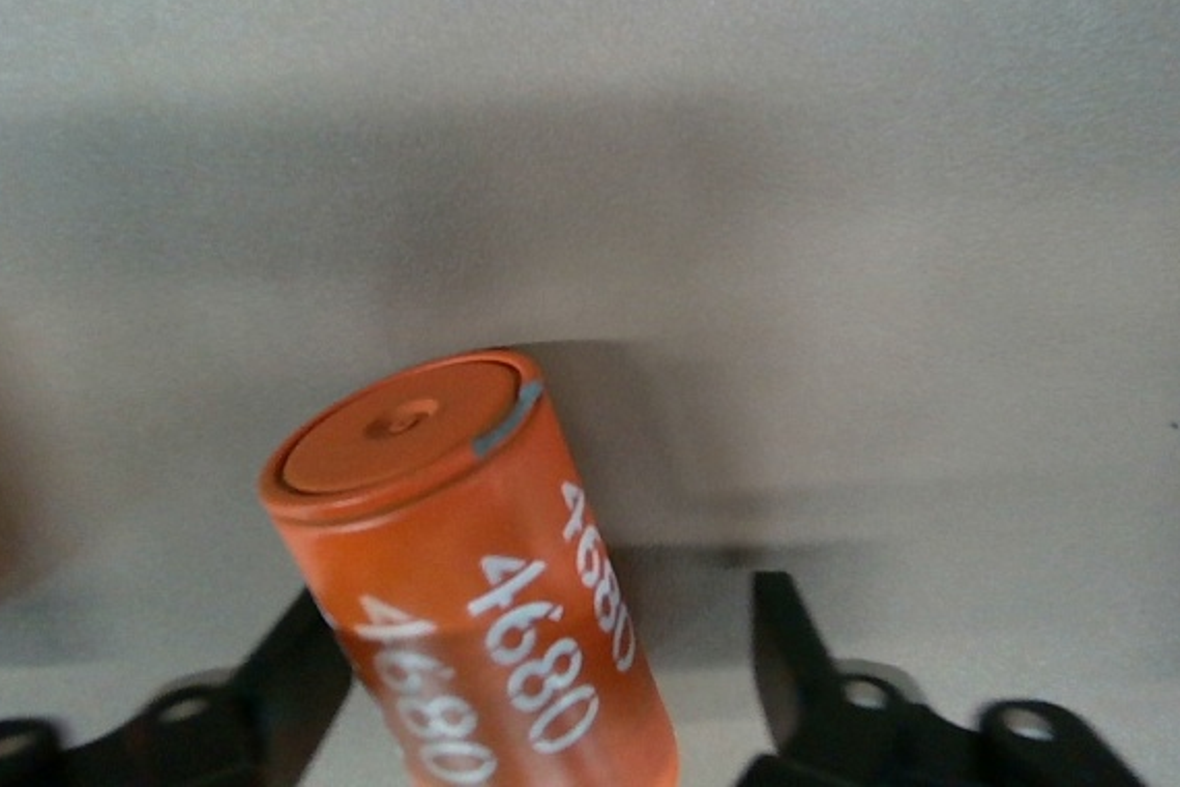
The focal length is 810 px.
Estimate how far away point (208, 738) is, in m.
0.102
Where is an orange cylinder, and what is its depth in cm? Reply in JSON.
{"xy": [425, 502], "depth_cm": 10.6}
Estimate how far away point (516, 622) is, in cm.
11.3
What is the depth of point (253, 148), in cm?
13.2
